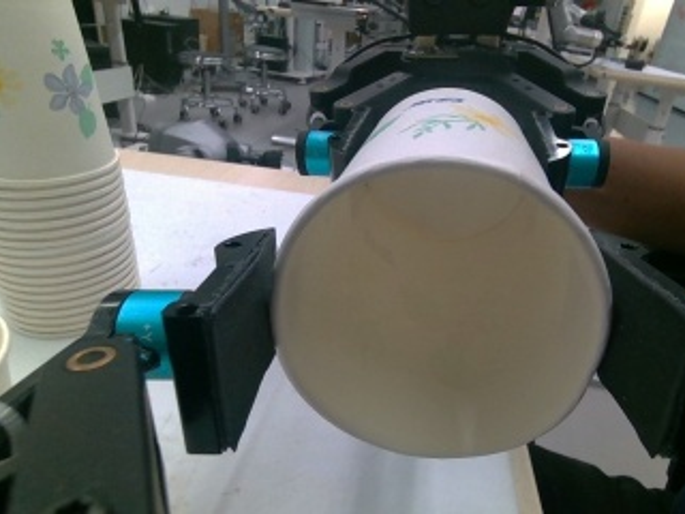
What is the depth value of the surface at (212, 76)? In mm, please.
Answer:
3582mm.
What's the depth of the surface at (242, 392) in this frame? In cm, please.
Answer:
8.4cm.
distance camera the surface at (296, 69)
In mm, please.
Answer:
4402mm.
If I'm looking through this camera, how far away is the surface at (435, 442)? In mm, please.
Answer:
90mm.
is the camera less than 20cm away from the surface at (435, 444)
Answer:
Yes.
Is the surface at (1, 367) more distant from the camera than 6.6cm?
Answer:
Yes.
